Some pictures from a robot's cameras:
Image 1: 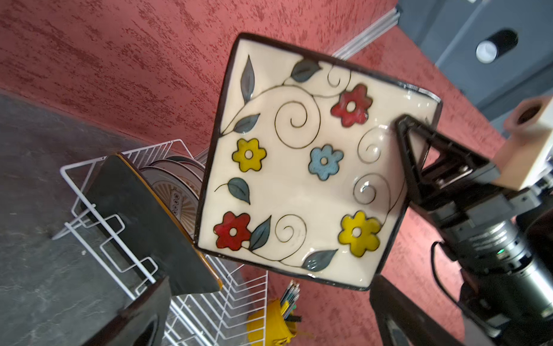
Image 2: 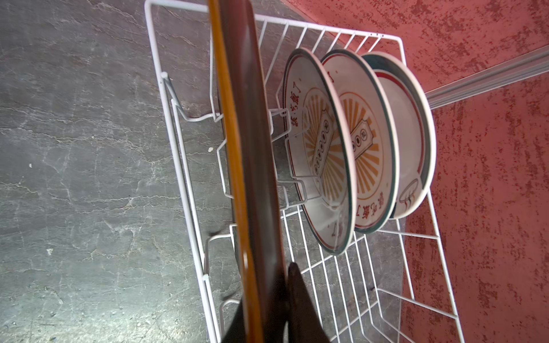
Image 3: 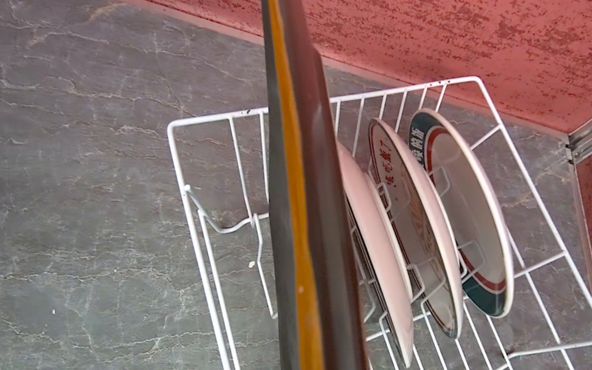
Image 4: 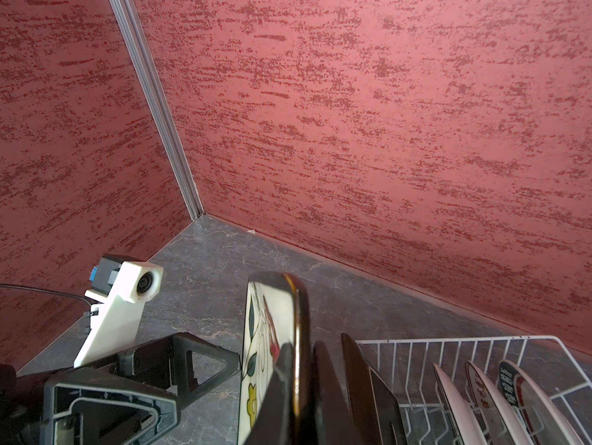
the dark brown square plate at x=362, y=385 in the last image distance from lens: 28 centimetres
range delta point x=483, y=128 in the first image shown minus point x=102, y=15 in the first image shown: 33 centimetres
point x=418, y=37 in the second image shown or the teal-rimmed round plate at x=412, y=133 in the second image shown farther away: point x=418, y=37 in the second image shown
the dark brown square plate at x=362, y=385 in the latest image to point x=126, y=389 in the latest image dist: 23 centimetres
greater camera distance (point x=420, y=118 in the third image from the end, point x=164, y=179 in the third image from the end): point x=164, y=179 in the third image from the end
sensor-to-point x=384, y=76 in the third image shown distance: 53 centimetres
